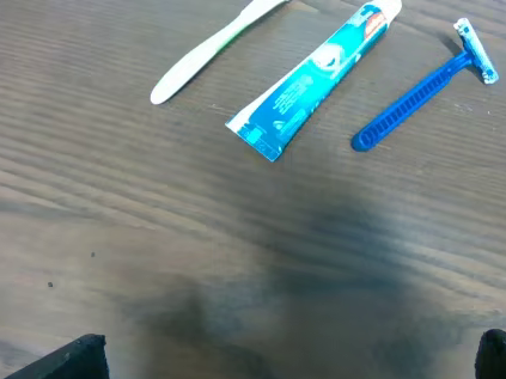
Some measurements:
[request] In a left-right mirrored copy of the photo, which side of the toothpaste tube at (312,79) is the razor at (414,102) on, left or right?
[reply] Left
[request] Taking horizontal pixel position as a number rising toward the right, does the razor at (414,102) score higher than the toothpaste tube at (312,79)?
[reply] Yes
